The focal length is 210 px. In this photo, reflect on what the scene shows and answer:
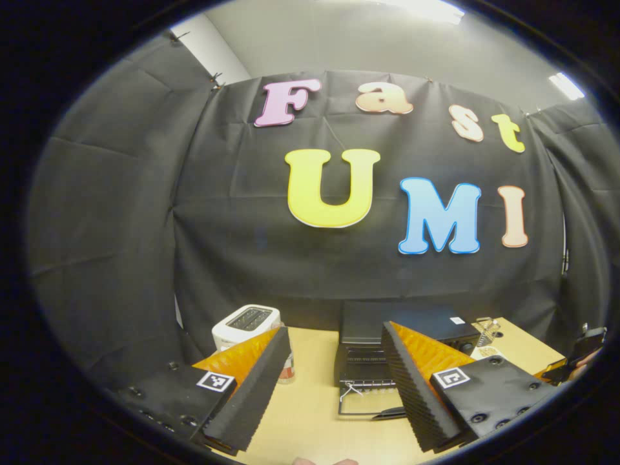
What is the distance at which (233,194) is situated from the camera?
0.781m

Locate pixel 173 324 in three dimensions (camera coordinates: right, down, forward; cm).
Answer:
(-62.0, 45.0, 68.0)

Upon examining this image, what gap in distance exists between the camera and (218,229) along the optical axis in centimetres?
79.1

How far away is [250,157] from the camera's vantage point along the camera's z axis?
78.2 centimetres

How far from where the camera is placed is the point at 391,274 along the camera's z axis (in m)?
0.708

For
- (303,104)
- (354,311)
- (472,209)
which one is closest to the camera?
(354,311)

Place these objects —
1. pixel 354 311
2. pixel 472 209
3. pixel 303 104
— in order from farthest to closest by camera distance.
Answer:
pixel 303 104 > pixel 472 209 > pixel 354 311

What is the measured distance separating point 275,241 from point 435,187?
0.672 metres

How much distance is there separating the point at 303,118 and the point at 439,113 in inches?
25.01

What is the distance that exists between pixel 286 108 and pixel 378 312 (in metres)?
0.987

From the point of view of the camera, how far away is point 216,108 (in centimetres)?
81.2

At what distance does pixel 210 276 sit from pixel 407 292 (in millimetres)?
821

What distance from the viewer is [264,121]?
2.615ft

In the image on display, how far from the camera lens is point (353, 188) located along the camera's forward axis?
72.3cm

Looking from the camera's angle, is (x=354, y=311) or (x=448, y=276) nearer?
(x=354, y=311)

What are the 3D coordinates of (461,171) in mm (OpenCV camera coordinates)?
(630, -301, 664)

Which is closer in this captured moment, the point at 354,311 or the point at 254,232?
the point at 354,311

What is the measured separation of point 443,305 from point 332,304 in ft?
1.348

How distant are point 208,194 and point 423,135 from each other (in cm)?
94.9

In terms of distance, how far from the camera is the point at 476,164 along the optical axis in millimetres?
645

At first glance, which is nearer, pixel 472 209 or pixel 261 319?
pixel 261 319

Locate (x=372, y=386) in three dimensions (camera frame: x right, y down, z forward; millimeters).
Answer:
(142, 436, 359)

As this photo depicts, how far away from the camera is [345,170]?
0.749 meters
